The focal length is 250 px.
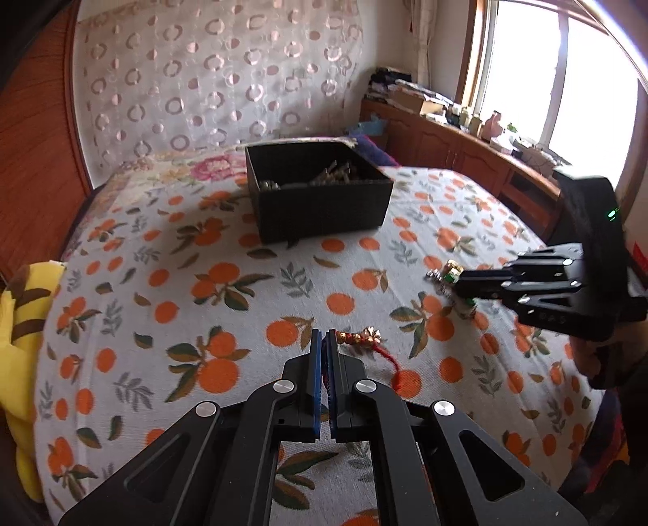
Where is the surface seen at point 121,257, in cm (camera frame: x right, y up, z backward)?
(-21.1, 1.8, -19.6)

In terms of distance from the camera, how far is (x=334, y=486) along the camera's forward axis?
0.099 m

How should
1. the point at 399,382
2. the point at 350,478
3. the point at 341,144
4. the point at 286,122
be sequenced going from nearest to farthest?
the point at 350,478 < the point at 399,382 < the point at 341,144 < the point at 286,122

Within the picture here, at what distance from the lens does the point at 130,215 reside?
0.247 metres

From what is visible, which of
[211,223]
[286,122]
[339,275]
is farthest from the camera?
[286,122]

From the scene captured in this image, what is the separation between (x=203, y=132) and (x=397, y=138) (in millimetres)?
1542

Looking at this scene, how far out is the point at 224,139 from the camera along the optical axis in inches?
67.35

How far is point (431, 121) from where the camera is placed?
1.325 meters

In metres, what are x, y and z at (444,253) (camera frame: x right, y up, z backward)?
(0.129, 0.023, -0.243)

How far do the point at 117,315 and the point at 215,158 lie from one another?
3.703 feet

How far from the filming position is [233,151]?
1101 millimetres

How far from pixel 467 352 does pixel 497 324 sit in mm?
53

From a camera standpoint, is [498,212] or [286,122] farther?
[286,122]

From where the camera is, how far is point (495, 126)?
108.4 centimetres

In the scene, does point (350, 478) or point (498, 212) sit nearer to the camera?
point (350, 478)

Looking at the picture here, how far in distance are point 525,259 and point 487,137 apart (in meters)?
1.586

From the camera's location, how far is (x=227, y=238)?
227mm

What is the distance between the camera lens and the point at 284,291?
0.190 metres

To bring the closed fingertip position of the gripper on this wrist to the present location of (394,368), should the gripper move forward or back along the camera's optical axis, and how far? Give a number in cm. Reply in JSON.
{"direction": "forward", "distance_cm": 2.3}

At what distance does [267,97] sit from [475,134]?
1.591m

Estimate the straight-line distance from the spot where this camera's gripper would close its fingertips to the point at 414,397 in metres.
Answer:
0.074

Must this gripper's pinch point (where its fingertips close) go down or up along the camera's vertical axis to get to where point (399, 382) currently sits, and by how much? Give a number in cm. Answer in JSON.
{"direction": "down", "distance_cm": 3.5}

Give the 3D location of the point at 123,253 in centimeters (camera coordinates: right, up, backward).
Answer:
(-21.2, 2.3, -20.1)

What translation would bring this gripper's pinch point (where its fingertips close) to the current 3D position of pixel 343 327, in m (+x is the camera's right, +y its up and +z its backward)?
(0.014, -0.002, -0.043)

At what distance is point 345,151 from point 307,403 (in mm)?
292

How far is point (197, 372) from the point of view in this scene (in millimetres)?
137

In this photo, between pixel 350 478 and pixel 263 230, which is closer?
pixel 350 478
